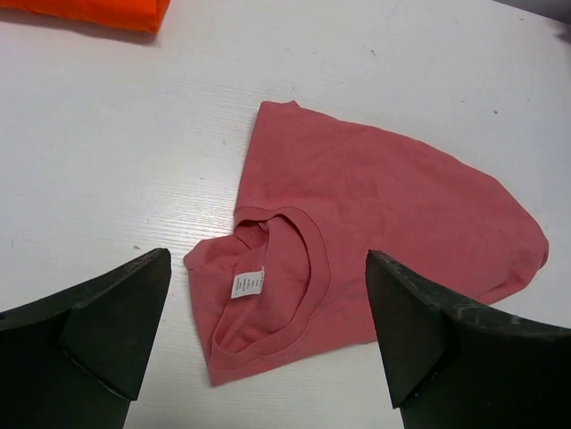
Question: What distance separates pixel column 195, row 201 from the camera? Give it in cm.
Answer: Roughly 38.5 cm.

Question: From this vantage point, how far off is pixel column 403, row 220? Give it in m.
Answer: Roughly 0.395 m.

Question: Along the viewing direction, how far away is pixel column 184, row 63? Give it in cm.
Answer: Roughly 42.4 cm.

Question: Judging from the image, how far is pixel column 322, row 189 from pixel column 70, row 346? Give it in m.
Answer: Roughly 0.347 m.

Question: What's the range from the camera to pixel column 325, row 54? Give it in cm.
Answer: Roughly 47.3 cm.

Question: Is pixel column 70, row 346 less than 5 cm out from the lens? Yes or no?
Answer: No.

